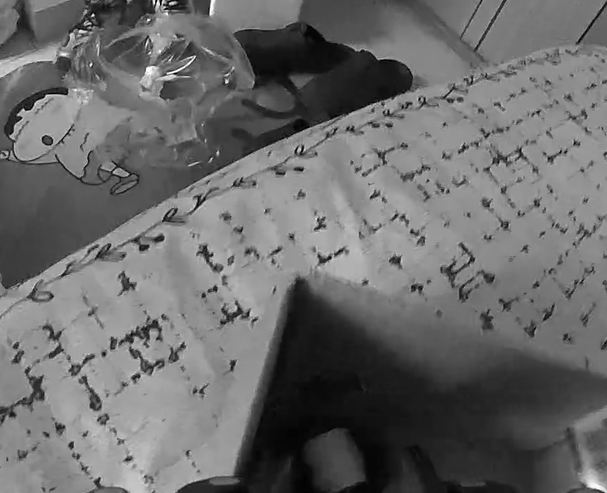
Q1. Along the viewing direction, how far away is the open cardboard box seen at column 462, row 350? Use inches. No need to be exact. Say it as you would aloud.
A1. seven inches

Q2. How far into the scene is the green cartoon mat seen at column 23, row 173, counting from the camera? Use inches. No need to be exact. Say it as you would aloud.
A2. thirty-two inches

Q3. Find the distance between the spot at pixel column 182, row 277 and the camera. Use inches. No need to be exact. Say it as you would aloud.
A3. ten inches

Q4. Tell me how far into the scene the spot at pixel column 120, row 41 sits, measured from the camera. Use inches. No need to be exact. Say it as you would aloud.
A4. thirty-five inches

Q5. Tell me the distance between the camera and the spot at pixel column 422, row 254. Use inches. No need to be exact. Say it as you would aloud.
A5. twelve inches

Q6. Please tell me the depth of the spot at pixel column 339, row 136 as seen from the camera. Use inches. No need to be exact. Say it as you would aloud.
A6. thirteen inches

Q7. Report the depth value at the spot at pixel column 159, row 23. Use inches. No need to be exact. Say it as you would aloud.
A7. thirty-seven inches

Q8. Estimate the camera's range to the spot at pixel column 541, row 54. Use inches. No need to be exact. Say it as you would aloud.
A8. eighteen inches

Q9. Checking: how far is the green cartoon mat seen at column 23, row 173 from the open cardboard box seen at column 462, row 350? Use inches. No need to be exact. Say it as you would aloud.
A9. thirty-four inches

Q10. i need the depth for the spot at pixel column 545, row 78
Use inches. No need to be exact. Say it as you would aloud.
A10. seventeen inches

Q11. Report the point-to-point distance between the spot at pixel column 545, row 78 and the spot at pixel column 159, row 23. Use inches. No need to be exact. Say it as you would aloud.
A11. thirty inches

